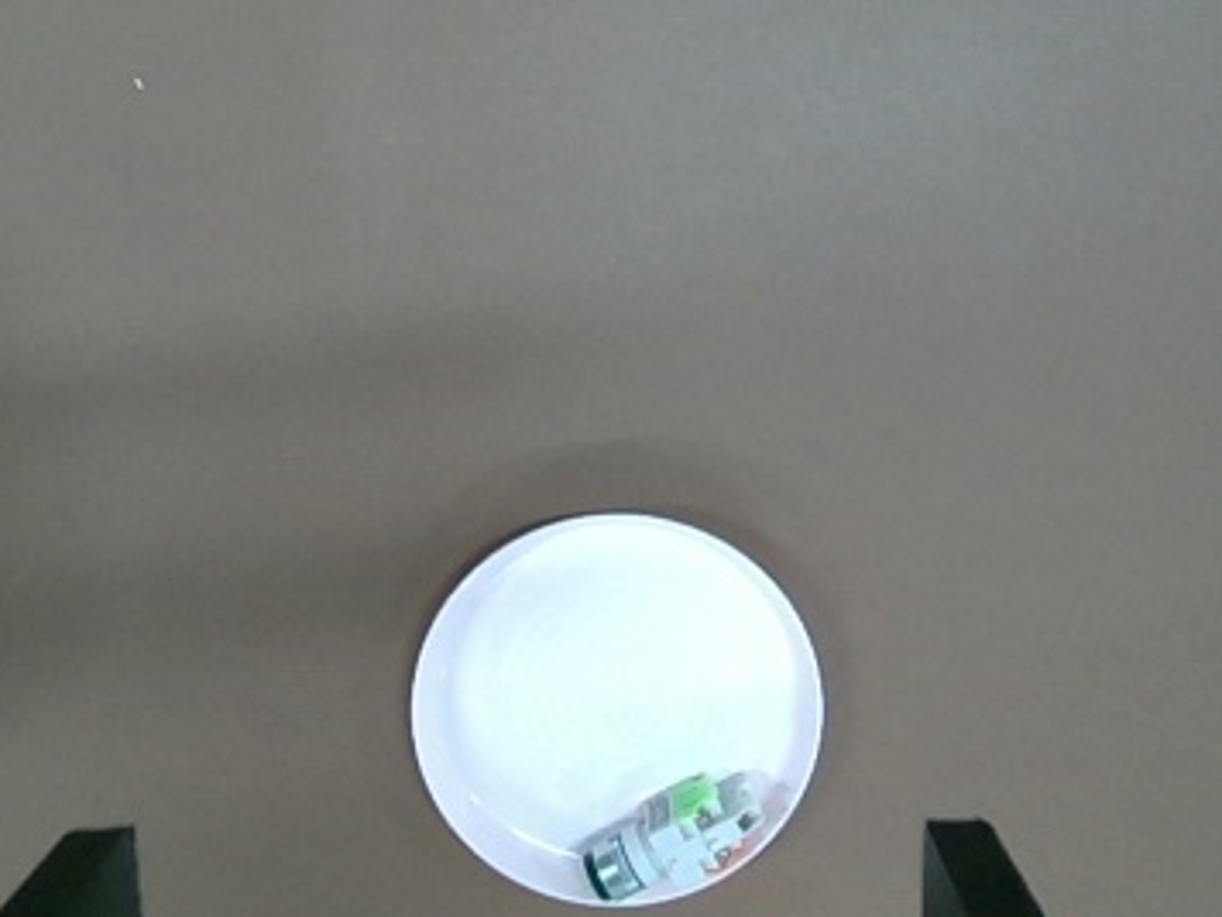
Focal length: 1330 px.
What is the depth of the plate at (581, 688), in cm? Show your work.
Real size ≈ 18.4 cm
Opposite edges: (474, 852), (758, 568)
Apparent size = √((758 - 474)² + (852 - 568)²) = 402 px
Distance = focal length · real size / apparent size = 1330 · 18.4 / 402 = 60.9 cm
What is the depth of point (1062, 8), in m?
0.575
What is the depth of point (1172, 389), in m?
0.597
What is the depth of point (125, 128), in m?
0.578
